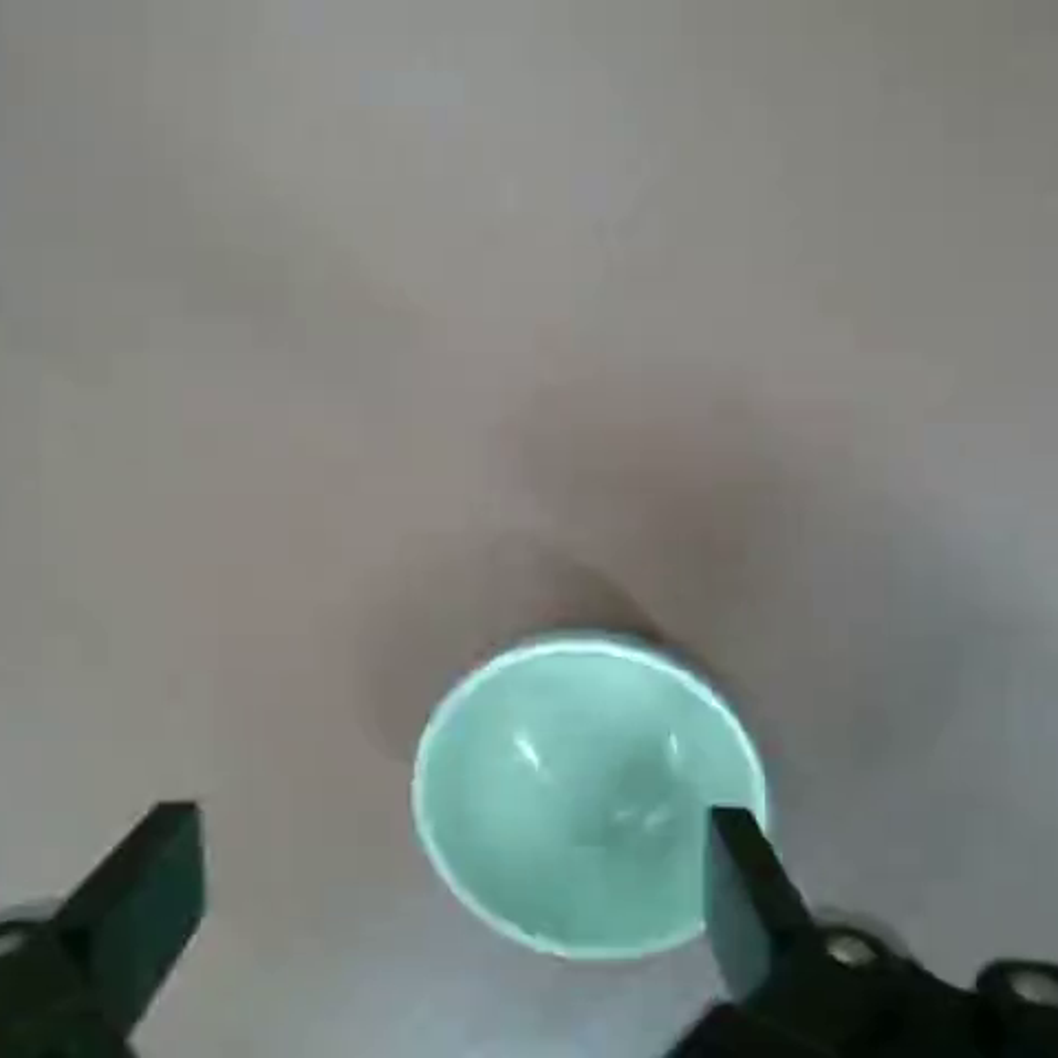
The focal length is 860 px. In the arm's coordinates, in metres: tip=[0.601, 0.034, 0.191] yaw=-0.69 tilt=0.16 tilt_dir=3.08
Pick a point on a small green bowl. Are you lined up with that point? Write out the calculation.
Small green bowl: at (589, 794)
Where the gripper would land: (553, 562)
Error right in the picture: about 0.017 m
Error up in the picture: about -0.094 m
Picture right, in the arm's axes = (cos(yaw), sin(yaw)) = (cos(-0.69), sin(-0.69)) = (0.771, -0.637)
Picture up, in the arm's axes = (-sin(yaw), cos(yaw)) = (0.637, 0.771)
Move = error right * picture right + error up * picture up = 0.017 * (0.771, -0.637) + (-0.094) * (0.637, 0.771) = (-0.047, -0.083) m
Target = tip + move = (0.601, 0.034) + (-0.047, -0.083) = (0.554, -0.049) m
Length of the move = sqrt((-0.047)^2 + (-0.083)^2) = 0.095 m
Lined up (within 0.02 m)? 0.095 >= 0.02, so no
